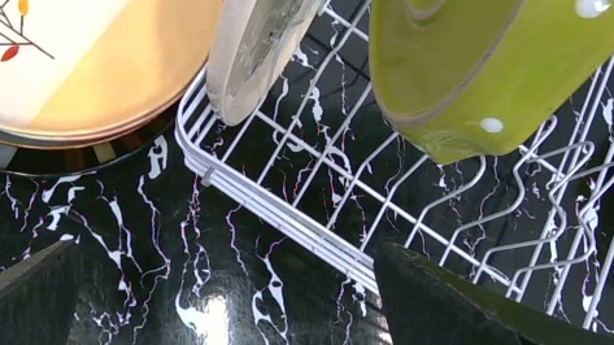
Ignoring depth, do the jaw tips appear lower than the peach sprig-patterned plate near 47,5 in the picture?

yes

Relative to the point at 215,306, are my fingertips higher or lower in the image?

higher

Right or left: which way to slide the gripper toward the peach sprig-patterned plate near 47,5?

left

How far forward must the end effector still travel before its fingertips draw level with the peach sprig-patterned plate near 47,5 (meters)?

0.204 meters

